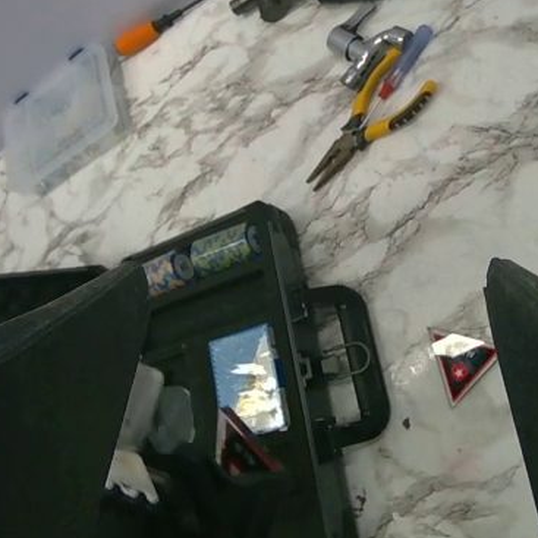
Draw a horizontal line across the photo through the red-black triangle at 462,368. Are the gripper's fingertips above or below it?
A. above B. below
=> A. above
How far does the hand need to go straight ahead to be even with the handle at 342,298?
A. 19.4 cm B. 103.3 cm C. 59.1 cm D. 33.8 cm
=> A. 19.4 cm
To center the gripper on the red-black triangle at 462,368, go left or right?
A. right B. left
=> A. right
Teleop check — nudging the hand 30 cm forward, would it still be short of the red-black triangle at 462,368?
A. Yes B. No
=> B. No
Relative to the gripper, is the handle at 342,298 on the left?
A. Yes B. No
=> B. No
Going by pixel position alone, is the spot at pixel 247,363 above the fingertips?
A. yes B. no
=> B. no
